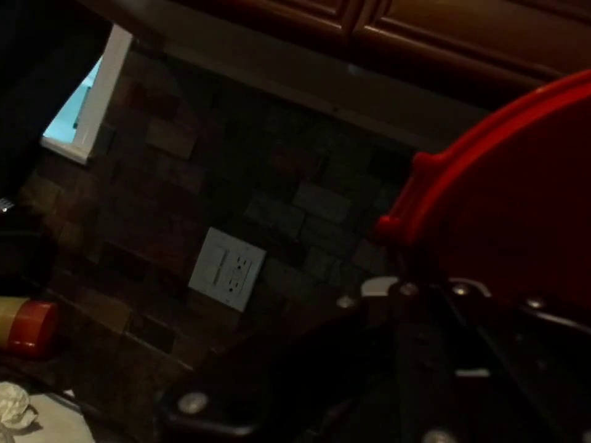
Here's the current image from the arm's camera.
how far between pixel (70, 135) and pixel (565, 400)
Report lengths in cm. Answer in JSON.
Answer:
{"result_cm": 98.7}
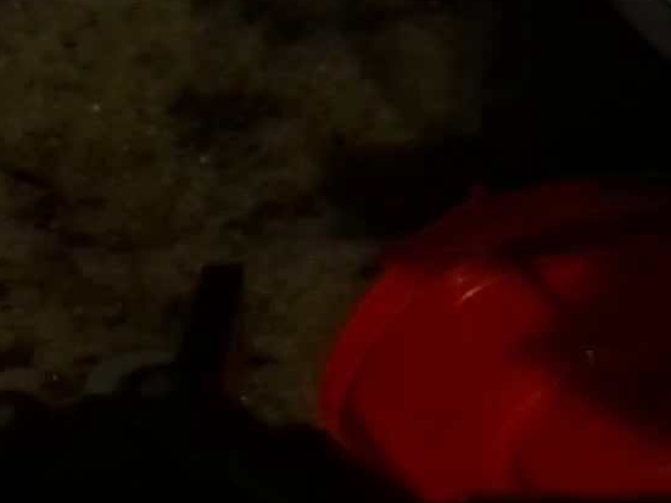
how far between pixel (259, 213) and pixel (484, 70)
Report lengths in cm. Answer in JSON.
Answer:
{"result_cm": 6.8}
